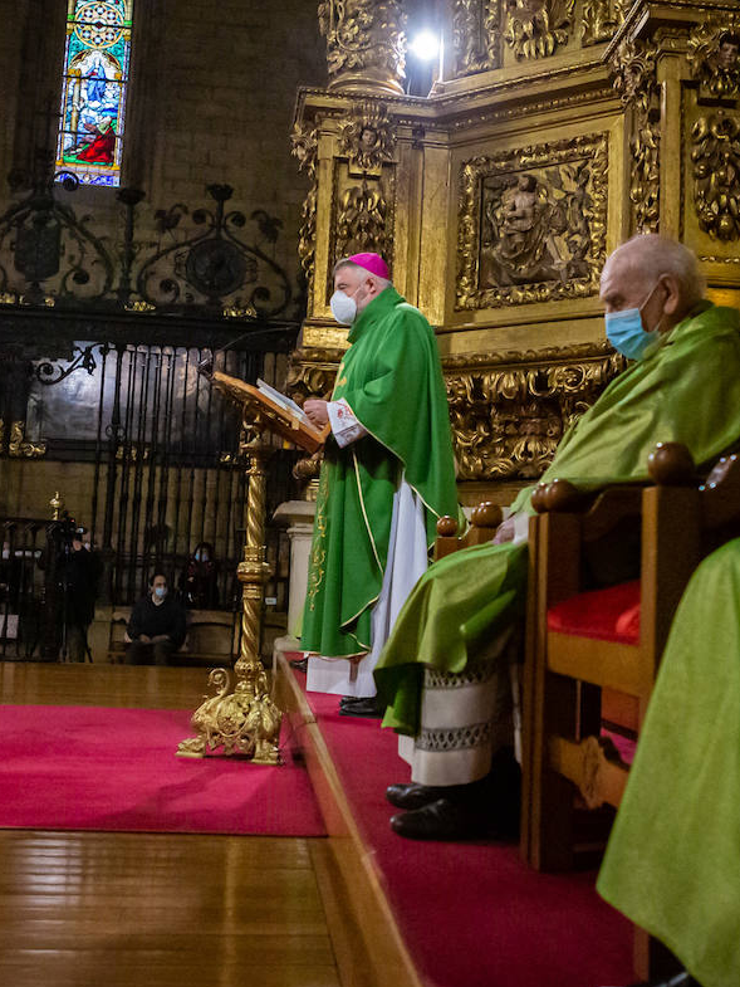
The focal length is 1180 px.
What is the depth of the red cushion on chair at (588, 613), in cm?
183.5
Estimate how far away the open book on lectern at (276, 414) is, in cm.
404.7
